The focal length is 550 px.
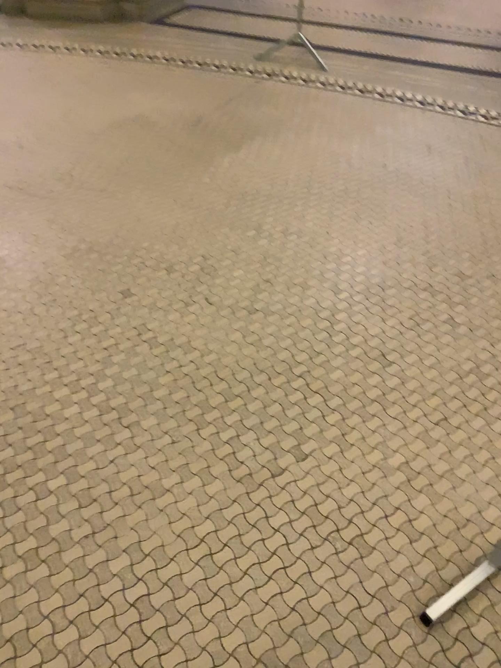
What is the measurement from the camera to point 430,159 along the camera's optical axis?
9.14 feet

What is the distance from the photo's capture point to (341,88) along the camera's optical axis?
3506 mm

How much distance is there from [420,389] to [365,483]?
0.38 m

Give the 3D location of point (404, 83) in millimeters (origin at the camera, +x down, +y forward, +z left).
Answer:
(-1574, 3578, -1003)

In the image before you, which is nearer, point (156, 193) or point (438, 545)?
point (438, 545)

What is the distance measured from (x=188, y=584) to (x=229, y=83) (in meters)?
3.17

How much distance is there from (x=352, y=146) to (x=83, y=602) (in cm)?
245

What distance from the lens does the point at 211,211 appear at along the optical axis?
7.76ft

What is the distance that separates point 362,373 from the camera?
5.52 ft

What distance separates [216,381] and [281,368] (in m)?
0.21

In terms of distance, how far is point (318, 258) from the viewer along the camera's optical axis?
6.99ft

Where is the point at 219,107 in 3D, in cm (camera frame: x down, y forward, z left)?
(-130, 326, 18)

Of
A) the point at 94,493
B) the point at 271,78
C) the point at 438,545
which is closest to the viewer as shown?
the point at 438,545

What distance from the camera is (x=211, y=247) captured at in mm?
2170

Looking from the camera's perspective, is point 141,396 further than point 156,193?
No

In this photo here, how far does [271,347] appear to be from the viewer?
5.79 ft

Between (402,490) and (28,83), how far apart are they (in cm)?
335

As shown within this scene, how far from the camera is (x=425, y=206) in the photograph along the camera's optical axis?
2.44 metres

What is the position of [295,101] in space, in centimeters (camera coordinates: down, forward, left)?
(-136, 333, -27)

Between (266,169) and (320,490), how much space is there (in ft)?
5.68

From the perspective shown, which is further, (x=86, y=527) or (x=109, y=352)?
(x=109, y=352)

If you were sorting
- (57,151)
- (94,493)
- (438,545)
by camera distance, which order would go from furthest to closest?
(57,151)
(94,493)
(438,545)

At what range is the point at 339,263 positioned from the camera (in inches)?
83.0
